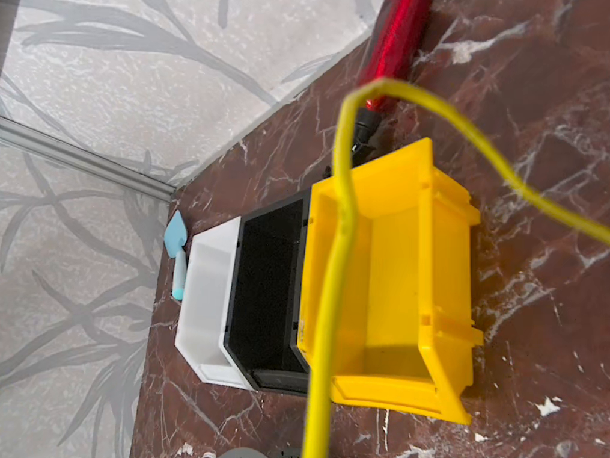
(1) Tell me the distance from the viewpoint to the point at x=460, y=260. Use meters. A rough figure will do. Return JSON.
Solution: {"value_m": 0.31}
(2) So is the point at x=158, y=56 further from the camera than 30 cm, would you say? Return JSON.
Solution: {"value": true}
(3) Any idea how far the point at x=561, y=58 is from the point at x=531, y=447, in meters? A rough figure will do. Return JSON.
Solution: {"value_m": 0.26}
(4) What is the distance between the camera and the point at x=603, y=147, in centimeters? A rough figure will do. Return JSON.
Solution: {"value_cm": 29}
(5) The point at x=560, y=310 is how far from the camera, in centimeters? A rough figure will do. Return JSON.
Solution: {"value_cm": 28}
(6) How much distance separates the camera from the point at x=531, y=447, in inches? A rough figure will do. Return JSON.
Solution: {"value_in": 10}
